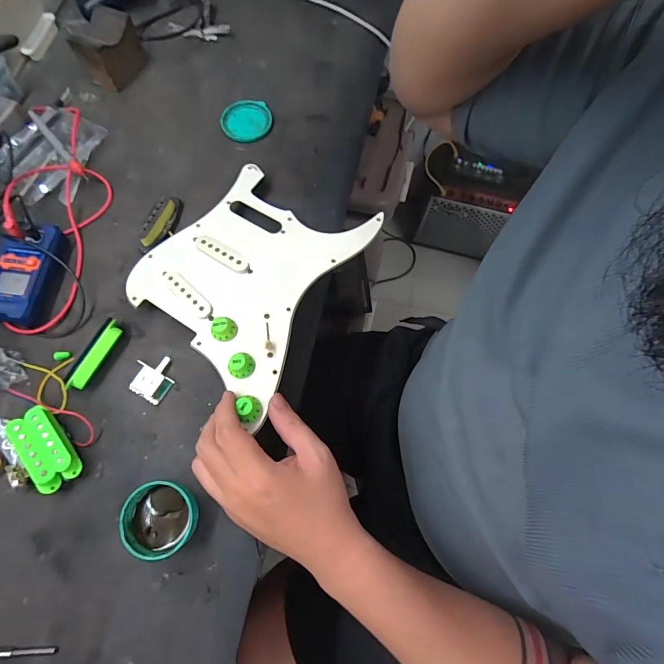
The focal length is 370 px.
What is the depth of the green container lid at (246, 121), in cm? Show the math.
Endpoints: (219, 121), (273, 121)
Real size ~ 6.9 cm
Size in pixels = 273 - 219 = 54 px
Depth = focal length * real size / size in pixels = 370 * 6.9 / 54 = 47.3 cm
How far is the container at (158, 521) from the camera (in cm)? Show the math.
Endpoints: (156, 480), (156, 561)
Real size ~ 7.2 cm
Size in pixels = 561 - 480 = 81 px
Depth = focal length * real size / size in pixels = 370 * 7.2 / 81 = 32.9 cm
